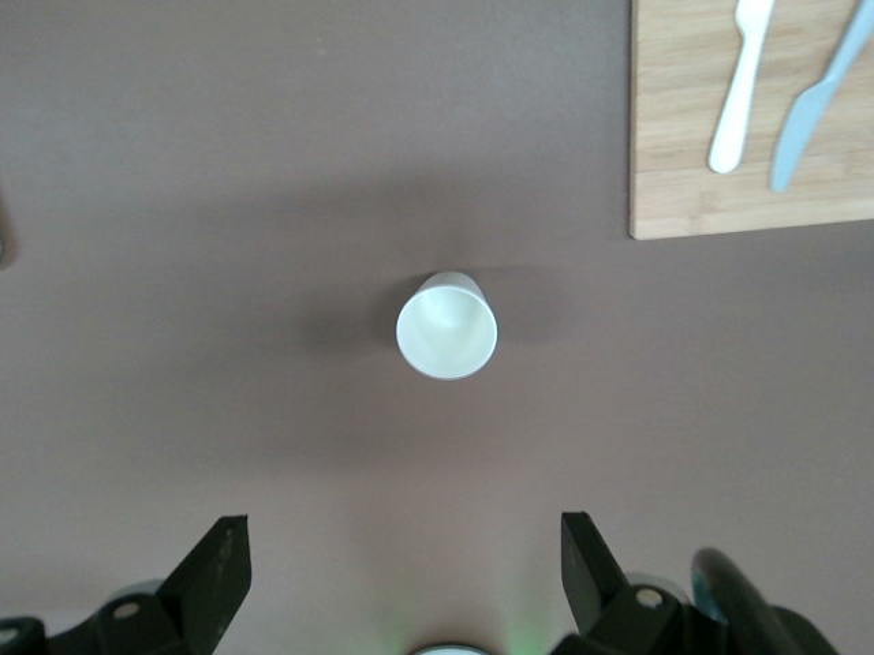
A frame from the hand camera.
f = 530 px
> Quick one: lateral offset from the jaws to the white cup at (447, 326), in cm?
right 2.0
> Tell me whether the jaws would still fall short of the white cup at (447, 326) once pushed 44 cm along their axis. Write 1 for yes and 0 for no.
0
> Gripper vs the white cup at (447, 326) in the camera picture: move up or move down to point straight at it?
up
